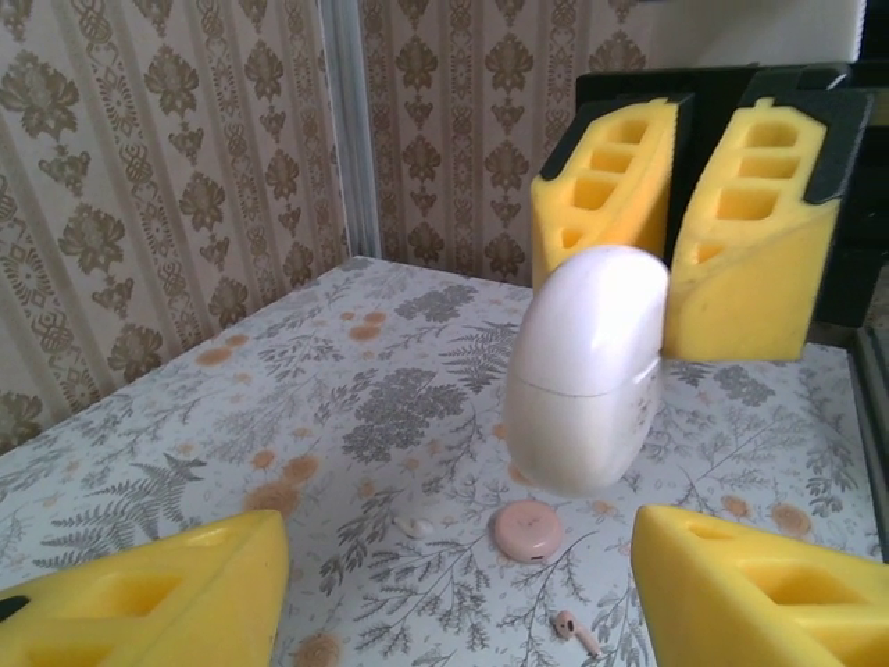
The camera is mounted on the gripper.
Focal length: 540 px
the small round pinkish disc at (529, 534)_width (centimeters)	5.0
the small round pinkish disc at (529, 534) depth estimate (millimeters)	386
